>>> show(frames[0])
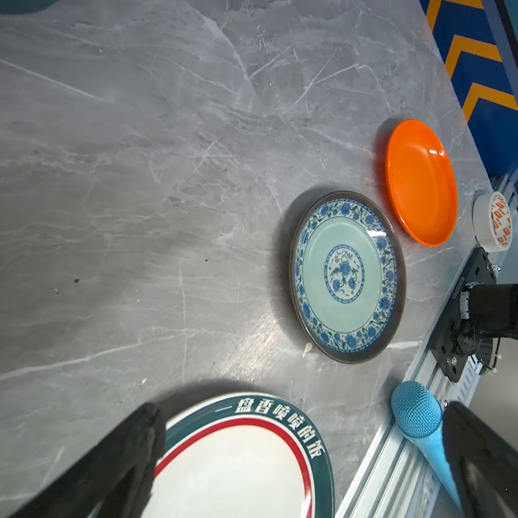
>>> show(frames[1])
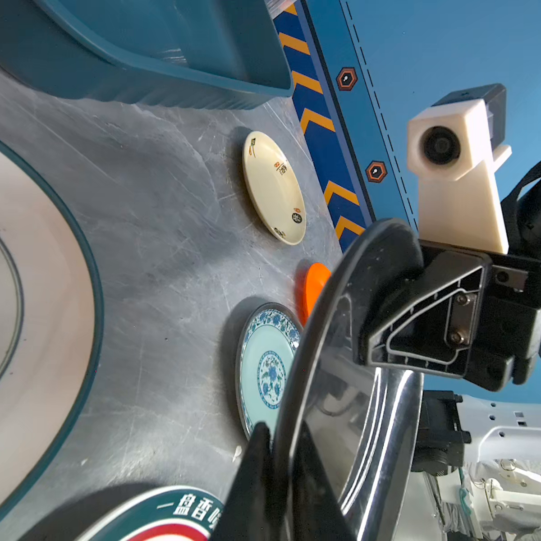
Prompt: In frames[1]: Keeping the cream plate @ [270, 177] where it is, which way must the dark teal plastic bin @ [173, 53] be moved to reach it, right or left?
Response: right

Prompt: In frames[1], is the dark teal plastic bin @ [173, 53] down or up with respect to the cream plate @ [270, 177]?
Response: up

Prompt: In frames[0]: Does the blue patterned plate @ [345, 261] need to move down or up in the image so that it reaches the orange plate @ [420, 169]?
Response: up

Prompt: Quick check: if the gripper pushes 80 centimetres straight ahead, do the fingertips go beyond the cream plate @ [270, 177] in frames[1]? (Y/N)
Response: Y

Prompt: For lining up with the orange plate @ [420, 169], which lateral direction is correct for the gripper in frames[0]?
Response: right

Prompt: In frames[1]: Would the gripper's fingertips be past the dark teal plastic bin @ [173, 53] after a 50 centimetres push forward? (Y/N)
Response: Y

